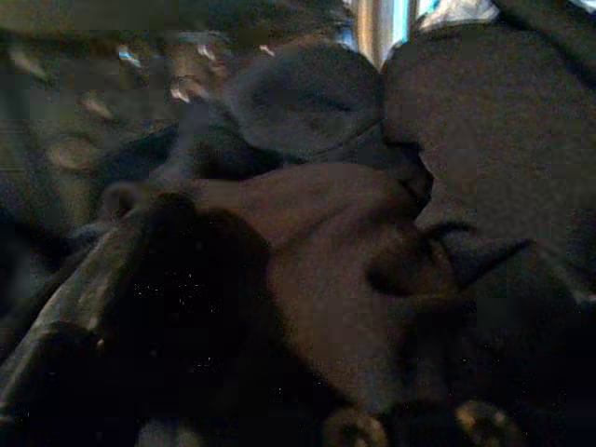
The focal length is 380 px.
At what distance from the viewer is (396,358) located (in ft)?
0.220

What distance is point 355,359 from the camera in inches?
2.68

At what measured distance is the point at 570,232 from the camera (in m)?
0.071

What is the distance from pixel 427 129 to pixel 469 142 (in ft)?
0.041

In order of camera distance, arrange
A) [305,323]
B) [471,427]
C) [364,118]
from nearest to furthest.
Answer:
[471,427]
[305,323]
[364,118]

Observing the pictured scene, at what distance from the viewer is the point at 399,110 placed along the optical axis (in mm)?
106

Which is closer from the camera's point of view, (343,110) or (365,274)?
(365,274)

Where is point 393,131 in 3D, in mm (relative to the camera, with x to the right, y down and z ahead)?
(27, -25, 106)

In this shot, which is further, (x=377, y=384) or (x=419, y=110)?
(x=419, y=110)

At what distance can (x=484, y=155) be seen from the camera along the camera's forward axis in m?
0.083

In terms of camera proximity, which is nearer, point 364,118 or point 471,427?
point 471,427

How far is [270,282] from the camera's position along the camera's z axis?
8.3 centimetres

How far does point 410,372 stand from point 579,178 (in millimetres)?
50

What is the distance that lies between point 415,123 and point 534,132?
0.093 feet

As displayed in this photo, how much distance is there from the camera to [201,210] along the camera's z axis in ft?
0.300

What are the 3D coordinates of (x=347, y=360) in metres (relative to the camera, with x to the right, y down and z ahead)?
(0.009, 0.026, 0.069)

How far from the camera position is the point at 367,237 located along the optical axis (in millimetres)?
83

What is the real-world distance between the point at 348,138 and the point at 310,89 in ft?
0.065

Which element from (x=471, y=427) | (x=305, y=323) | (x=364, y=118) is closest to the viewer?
(x=471, y=427)

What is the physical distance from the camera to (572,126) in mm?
77

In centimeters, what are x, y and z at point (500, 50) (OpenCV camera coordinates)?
(5.1, -4.2, 9.4)

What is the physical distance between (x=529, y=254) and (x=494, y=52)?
54mm
